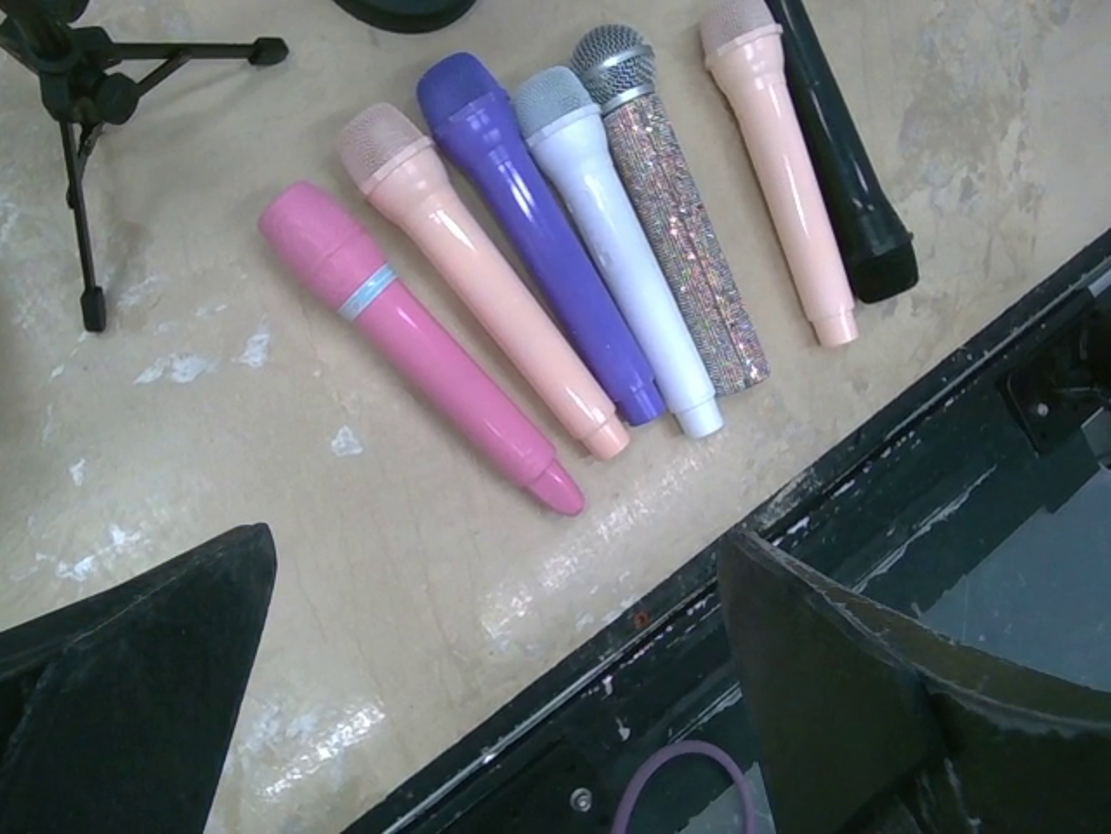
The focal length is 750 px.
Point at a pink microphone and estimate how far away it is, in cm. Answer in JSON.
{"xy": [325, 247], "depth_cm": 37.7}
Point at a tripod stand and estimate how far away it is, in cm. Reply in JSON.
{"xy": [91, 96], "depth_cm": 32.2}
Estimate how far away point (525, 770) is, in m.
0.44
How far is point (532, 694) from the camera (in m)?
0.45
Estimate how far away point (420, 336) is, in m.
0.40
